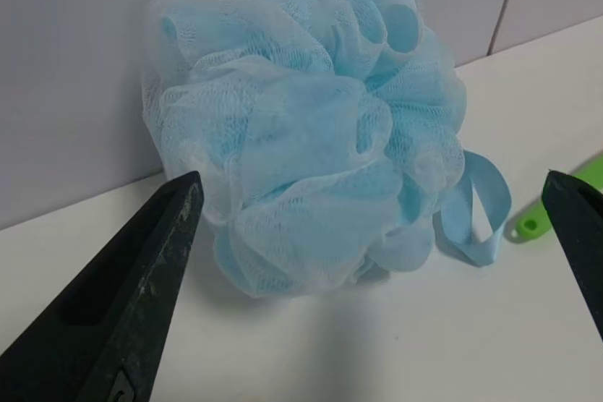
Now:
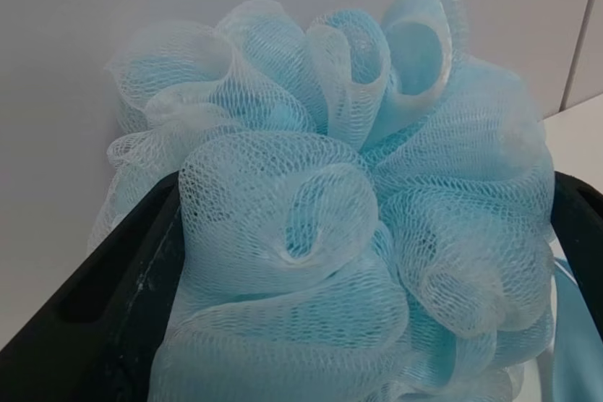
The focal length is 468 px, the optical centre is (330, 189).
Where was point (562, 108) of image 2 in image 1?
[489, 52]
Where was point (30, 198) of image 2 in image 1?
[81, 87]
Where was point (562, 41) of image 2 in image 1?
out of view
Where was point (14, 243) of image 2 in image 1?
[65, 122]
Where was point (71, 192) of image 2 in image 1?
[111, 85]
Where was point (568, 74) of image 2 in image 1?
[494, 26]
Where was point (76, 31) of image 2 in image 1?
out of view
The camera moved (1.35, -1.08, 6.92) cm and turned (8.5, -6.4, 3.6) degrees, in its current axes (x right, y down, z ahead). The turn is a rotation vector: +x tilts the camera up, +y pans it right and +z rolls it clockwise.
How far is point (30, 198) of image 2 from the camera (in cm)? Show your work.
Same point in image 1: (81, 87)
Lens distortion: small
Without the rotation = (81, 87) rotated by (-8.5, 6.4, -3.6) degrees = (145, 174)
Shift in x = 145 - 30 = 115 px
Pixels from centre = 145 - 330 = -185 px
Depth = (focal length · move right - pixels from centre · move ahead) / shift = (468 · 1.35 - (-185) · 6.92) / 115 = (631.8 - (-1280.2)) / 115 = 1912 / 115 = 16.6 cm
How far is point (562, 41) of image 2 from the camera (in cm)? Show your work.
Same point in image 1: out of view, so can't triangulate
Depth by eye ≈ 25.3 cm
